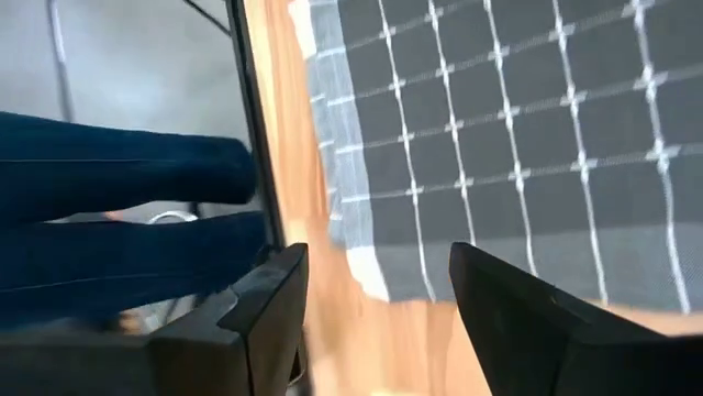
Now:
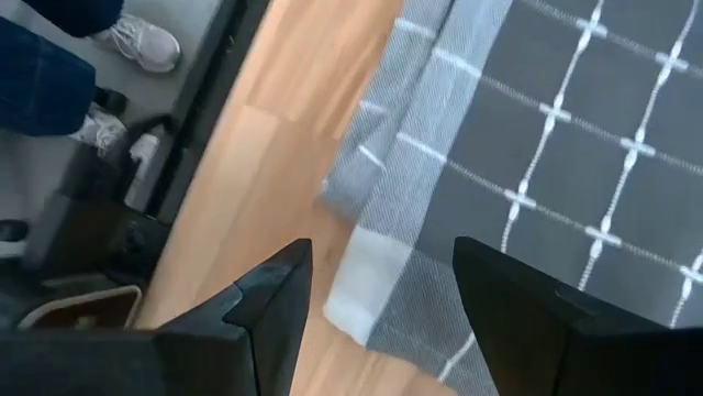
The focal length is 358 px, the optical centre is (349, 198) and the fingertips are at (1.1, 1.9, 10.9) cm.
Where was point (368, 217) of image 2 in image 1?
[348, 244]
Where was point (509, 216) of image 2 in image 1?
[413, 203]
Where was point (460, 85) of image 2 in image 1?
[356, 157]
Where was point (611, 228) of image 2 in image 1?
[465, 175]
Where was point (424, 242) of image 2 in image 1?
[378, 240]
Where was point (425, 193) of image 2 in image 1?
[368, 217]
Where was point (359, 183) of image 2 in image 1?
[338, 231]
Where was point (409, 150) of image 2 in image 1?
[349, 204]
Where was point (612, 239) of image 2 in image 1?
[469, 182]
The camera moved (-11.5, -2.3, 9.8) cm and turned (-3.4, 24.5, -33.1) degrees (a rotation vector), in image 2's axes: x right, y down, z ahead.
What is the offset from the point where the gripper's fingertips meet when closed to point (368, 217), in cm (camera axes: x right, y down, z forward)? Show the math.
In image 1: (348, 244)
Lens distortion: small
Without the rotation = (348, 244) rotated by (3.4, -24.5, 33.1) degrees = (172, 172)
Parallax in x = 172 − 368 = -196 px
Pixels from centre = 172 − 349 = -177 px
Depth = (focal length × move right − pixels from centre × move ahead) / parallax = (358 × (-11.5) − (-177) × 9.8) / (-196) = (-4117 − (-1734.6)) / (-196) = -2382.4 / (-196) = 12.2 cm
Right of the camera = (x − centre x) × depth / focal length = (368 − 349) × 12.2 / 358 = 0.6 cm
Down from the camera = (y − centre y) × depth / focal length = (217 − 198) × 12.2 / 358 = 0.6 cm
Offset = (right, down, depth) − fingertips = (0.6, 0.6, 12.2) − (1.1, 1.9, 10.9) = (-0.5, -1.3, 1.3) cm
Between the fingers? no
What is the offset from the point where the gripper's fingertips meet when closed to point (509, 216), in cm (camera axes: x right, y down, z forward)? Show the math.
In image 1: (413, 203)
Lens distortion: small
Without the rotation = (413, 203) rotated by (3.4, -24.5, 33.1) degrees = (259, 173)
Parallax in x = 259 − 509 = -250 px
Pixels from centre = 259 − 349 = -90 px
Depth = (focal length × move right − pixels from centre × move ahead) / parallax = (358 × (-11.5) − (-90) × 9.8) / (-250) = (-4117 − (-882)) / (-250) = -3235 / (-250) = 12.9 cm
Right of the camera = (x − centre x) × depth / focal length = (509 − 349) × 12.9 / 358 = 5.8 cm
Down from the camera = (y − centre y) × depth / focal length = (216 − 198) × 12.9 / 358 = 0.6 cm
Offset = (right, down, depth) − fingertips = (5.8, 0.6, 12.9) − (1.1, 1.9, 10.9) = (4.7, -1.3, 2.0) cm
Between the fingers? no
